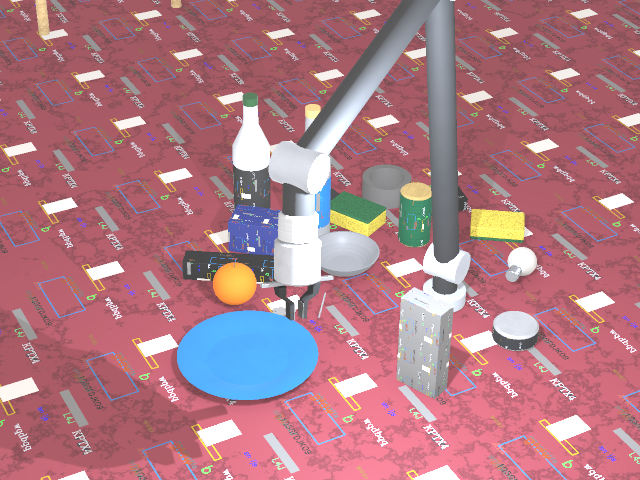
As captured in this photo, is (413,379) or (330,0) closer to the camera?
(413,379)

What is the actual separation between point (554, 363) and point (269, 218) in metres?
0.648

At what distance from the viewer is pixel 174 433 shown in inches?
90.27

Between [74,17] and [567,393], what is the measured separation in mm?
1895

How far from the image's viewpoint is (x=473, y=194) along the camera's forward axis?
2.936 m

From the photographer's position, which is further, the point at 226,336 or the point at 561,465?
the point at 226,336

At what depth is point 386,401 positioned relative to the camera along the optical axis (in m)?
2.368

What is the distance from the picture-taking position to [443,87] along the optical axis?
88.51 inches

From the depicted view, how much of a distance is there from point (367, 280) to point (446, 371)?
0.357 m

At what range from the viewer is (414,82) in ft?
11.045

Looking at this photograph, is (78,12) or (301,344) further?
(78,12)

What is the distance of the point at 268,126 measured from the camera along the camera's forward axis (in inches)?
124.92

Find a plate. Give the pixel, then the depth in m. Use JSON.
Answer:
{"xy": [247, 355], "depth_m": 2.462}

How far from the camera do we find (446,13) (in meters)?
2.151

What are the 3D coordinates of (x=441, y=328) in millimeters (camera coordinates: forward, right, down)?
(2289, 207, 150)

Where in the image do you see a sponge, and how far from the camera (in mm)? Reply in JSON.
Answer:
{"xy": [497, 225], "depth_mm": 2780}

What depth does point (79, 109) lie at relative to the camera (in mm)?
3230

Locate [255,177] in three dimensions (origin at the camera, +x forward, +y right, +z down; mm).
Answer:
(2726, -131, -127)

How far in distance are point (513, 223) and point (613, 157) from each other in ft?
1.387
